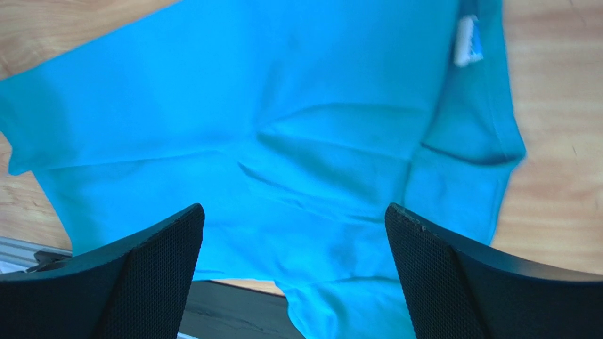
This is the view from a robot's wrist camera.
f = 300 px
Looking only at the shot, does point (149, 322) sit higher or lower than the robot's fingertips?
Lower

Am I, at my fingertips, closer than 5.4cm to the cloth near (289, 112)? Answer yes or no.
No

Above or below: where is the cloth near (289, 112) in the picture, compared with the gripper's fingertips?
Above

